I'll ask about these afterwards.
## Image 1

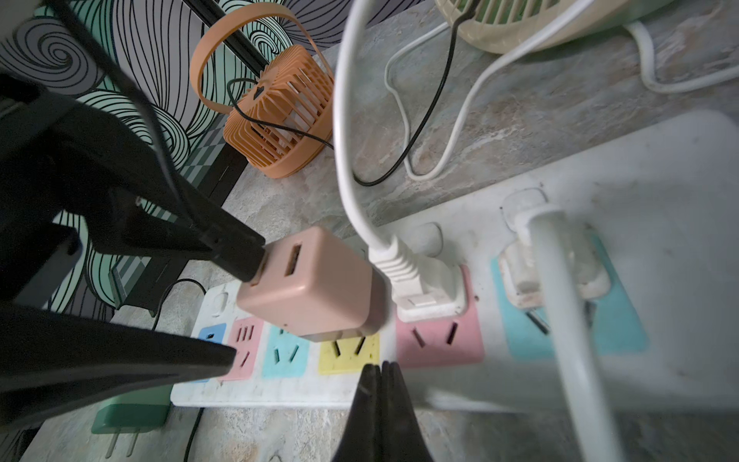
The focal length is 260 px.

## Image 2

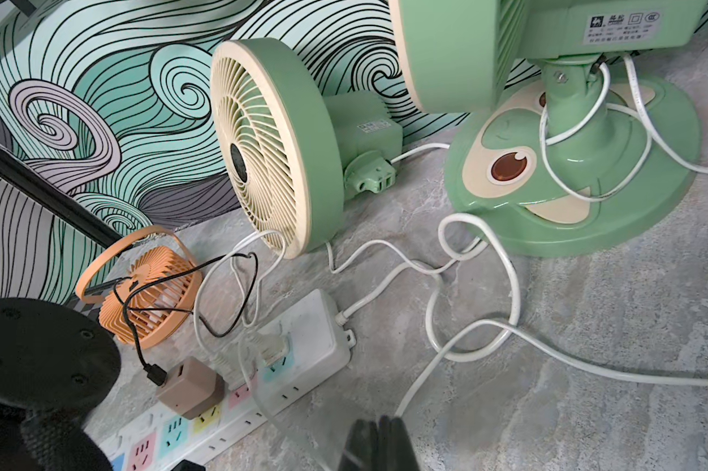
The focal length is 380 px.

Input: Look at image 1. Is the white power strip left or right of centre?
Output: Right
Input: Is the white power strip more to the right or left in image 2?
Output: Left
